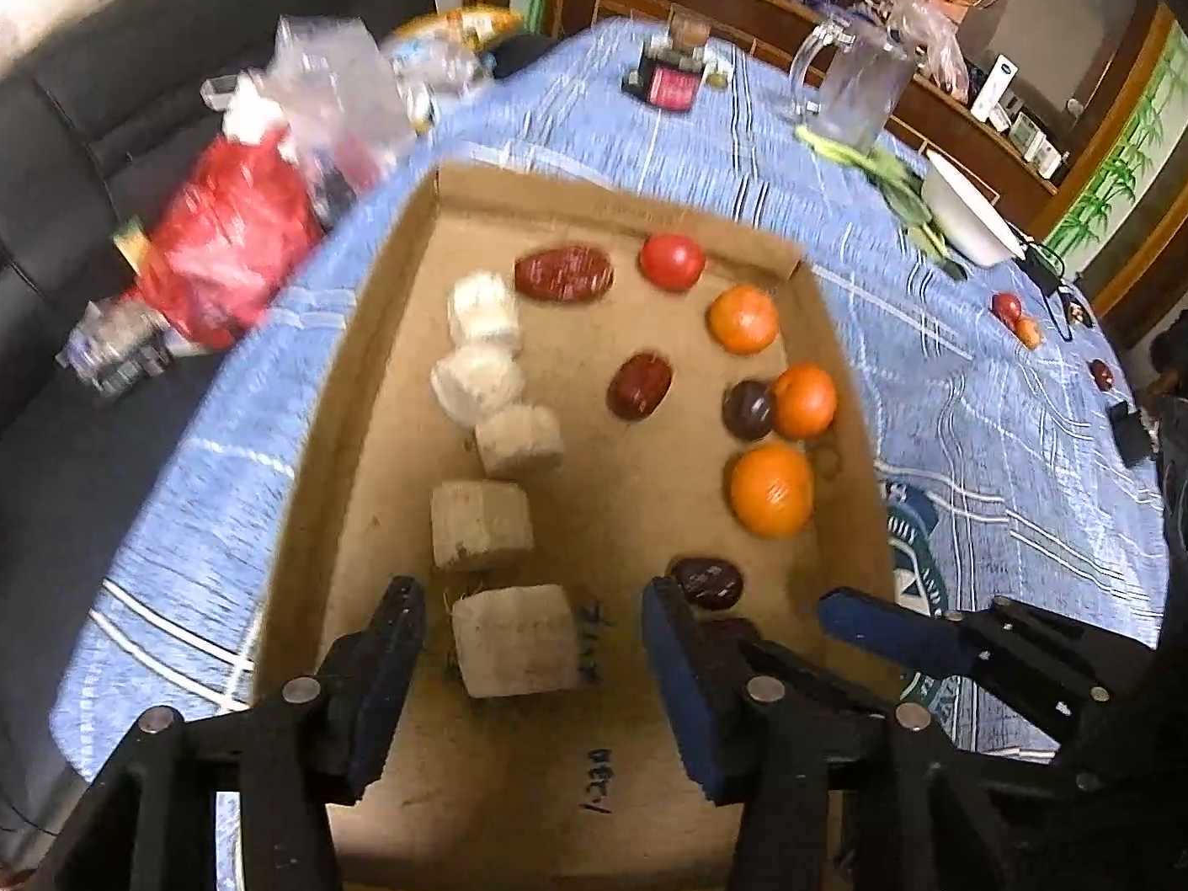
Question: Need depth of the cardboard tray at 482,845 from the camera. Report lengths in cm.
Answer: 12.7 cm from the camera.

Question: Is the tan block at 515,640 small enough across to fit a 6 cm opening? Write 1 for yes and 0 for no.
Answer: 1

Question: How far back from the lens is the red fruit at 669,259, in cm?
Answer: 23.4 cm.

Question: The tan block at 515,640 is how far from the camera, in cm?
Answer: Maybe 13.5 cm.

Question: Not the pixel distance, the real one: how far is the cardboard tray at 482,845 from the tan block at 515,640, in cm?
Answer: Around 7.3 cm, point to point.

